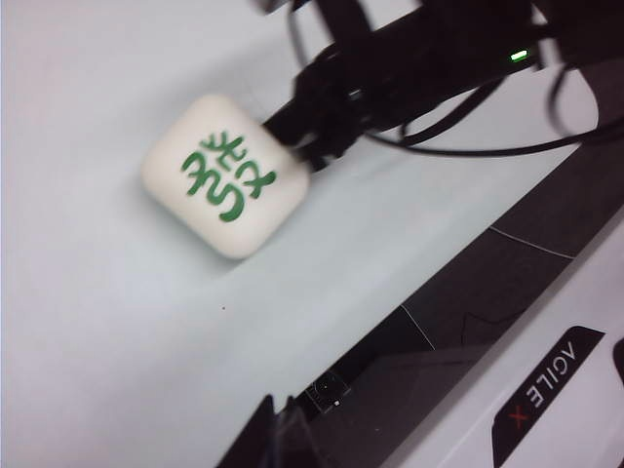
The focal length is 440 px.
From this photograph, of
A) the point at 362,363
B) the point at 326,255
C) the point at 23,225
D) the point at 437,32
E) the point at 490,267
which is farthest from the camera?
the point at 490,267

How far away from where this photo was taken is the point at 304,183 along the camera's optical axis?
12.94 inches

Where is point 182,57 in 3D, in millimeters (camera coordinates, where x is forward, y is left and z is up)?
(379, 117, 152)

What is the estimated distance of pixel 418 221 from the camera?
42.3cm

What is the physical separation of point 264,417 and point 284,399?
277mm

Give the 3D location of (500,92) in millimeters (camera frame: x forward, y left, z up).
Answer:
(491, -199, 158)

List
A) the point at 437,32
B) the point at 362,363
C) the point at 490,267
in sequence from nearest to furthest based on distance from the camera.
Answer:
1. the point at 437,32
2. the point at 362,363
3. the point at 490,267

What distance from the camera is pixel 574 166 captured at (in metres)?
1.452

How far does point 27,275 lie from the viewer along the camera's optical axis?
308 millimetres

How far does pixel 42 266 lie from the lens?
312mm

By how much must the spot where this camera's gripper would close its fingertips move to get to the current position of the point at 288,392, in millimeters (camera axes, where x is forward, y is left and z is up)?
(255, 16, -86)

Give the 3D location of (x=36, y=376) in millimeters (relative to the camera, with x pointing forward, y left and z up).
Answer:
(297, 190, -95)

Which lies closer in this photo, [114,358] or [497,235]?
[114,358]

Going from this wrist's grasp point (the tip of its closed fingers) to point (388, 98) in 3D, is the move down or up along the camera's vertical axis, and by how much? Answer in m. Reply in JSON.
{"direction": "up", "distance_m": 0.119}

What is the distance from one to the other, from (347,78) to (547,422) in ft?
0.929

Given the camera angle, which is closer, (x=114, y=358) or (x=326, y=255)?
(x=114, y=358)

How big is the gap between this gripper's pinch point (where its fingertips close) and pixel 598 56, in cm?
21.6

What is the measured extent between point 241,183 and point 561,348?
0.903 feet

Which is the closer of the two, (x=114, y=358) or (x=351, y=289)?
(x=114, y=358)

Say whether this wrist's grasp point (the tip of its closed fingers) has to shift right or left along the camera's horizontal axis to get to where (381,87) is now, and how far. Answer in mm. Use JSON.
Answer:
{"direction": "right", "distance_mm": 45}

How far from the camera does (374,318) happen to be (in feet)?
1.272

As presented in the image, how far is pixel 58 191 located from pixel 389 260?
27.2 centimetres

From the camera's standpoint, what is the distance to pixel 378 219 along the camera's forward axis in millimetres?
409

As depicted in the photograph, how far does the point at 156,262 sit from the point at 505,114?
0.390 metres

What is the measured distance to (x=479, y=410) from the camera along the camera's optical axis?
316 millimetres

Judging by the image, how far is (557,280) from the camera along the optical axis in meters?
0.392

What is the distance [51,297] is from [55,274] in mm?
16
